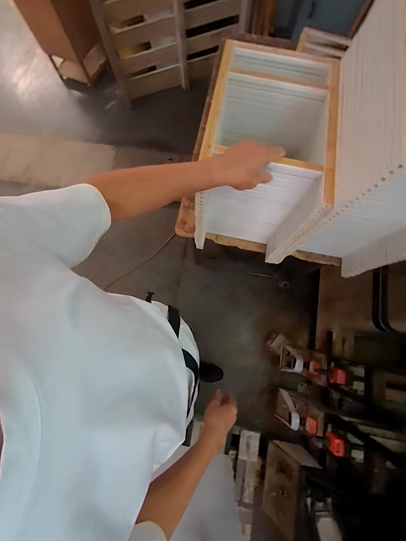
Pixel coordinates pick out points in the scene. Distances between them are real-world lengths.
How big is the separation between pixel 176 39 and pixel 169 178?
220.2cm

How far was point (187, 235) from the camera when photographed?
84.0 centimetres

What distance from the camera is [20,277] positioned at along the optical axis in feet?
0.64

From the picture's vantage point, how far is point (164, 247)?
5.085 feet

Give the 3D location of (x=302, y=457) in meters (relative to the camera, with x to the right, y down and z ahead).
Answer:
(0.477, 0.897, 1.066)

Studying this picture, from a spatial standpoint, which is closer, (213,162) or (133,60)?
(213,162)

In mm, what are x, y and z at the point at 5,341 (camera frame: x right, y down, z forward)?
(-138, 50, 156)

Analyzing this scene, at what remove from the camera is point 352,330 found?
1.14 meters

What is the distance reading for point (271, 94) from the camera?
1.833 ft

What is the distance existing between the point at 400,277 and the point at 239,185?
0.82 m

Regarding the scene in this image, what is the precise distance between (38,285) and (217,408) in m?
0.50

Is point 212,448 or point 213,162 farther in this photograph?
point 212,448

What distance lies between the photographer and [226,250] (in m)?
1.46

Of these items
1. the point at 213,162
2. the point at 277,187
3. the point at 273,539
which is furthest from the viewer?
the point at 273,539

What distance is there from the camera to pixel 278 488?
1.06 m

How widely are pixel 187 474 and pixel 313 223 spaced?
0.58 m

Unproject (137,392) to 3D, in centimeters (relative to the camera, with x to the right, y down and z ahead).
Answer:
(-7.2, 13.5, 24.6)

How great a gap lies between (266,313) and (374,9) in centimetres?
134.0

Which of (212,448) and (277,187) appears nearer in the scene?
(212,448)

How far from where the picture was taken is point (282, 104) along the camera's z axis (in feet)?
1.87

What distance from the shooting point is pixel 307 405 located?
3.378 feet

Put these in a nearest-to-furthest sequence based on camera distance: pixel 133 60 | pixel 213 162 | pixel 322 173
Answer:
pixel 213 162 → pixel 322 173 → pixel 133 60

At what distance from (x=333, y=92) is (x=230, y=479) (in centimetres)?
137.8
